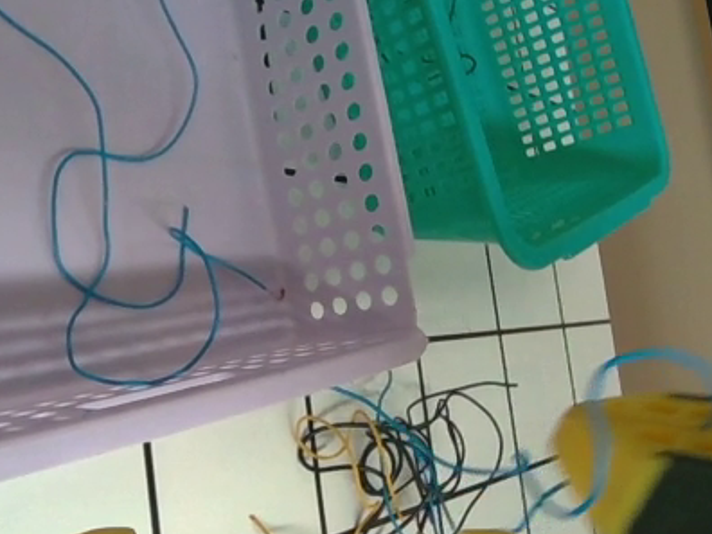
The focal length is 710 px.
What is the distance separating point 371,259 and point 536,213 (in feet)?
0.517

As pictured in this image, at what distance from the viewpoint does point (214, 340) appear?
33.3 cm

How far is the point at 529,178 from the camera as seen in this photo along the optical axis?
56.0 cm

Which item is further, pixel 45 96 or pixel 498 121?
pixel 498 121

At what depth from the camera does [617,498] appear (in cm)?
20.8

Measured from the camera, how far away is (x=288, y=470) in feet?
1.168

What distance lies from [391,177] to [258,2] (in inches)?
4.96

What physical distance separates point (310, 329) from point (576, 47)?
32.3 centimetres

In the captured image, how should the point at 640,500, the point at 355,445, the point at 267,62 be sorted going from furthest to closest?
the point at 355,445
the point at 267,62
the point at 640,500

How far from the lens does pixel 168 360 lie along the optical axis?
31.2 cm

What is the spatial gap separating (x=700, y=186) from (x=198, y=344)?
539mm

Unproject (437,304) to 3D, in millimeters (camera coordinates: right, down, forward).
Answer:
(53, 25, 477)

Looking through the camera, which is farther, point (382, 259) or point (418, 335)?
point (382, 259)

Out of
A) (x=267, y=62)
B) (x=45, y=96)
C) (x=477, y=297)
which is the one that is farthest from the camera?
(x=477, y=297)

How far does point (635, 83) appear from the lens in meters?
0.533

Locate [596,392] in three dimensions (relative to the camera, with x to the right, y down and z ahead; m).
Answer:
(0.184, 0.098, 0.563)

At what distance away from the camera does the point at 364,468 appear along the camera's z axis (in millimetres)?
395

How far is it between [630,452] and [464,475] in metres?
0.271

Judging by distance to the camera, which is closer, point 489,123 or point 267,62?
point 267,62

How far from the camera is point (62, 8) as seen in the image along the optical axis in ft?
1.003

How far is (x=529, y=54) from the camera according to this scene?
56.1 cm

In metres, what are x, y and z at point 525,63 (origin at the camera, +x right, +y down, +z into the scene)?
(0.128, -0.154, 0.565)

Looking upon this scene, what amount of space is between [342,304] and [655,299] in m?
0.460
